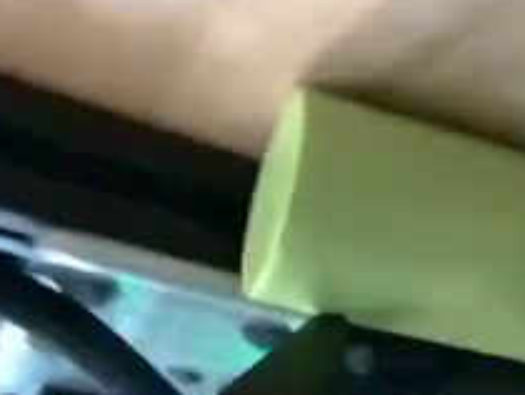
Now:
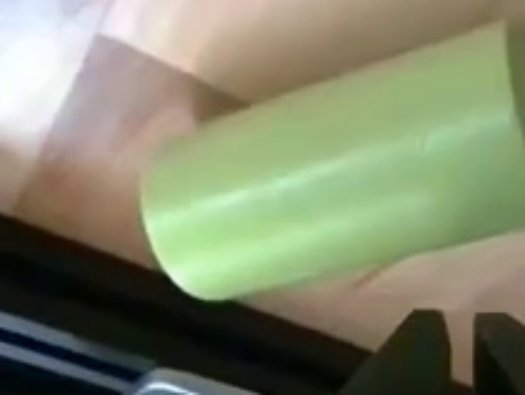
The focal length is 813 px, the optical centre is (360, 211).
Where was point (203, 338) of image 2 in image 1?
[124, 188]
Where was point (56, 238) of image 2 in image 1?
out of view
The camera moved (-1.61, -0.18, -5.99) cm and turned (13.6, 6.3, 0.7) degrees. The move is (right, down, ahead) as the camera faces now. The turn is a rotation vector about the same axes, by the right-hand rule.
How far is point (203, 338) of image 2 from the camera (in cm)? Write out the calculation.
In image 1: (124, 188)
Lens distortion: small
Corrected for the turn = (124, 188) rotated by (-13.6, -6.3, -0.7) degrees = (17, 390)
Shift in x = 17 − 203 = -186 px
Pixels from centre = 17 − 360 = -343 px
Depth = (focal length × move right − pixels from centre × move ahead) / shift = (813 × (-1.61) − (-343) × (-5.99)) / (-186) = (-1308.93 − 2054.57) / (-186) = -3363.5 / (-186) = 18.1 cm
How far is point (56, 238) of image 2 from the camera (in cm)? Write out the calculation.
In image 1: out of view, so can't triangulate
Estimated depth ≈ 16.7 cm
